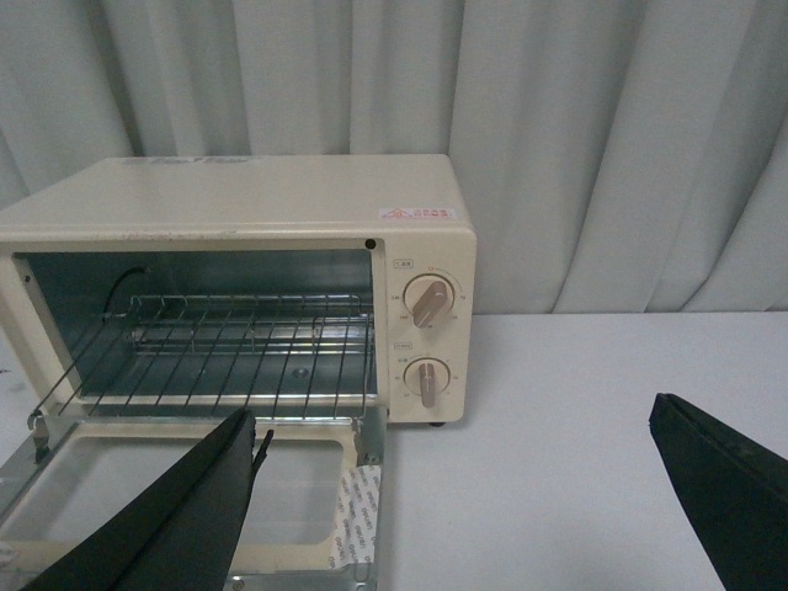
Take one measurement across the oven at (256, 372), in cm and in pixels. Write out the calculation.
True size ≈ 35.3 cm
Edge pixels: (25, 372), (464, 372)
Apparent size = 464 - 25 = 439 px
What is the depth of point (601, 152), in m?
0.505
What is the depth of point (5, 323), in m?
0.366
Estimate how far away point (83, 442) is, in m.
0.439
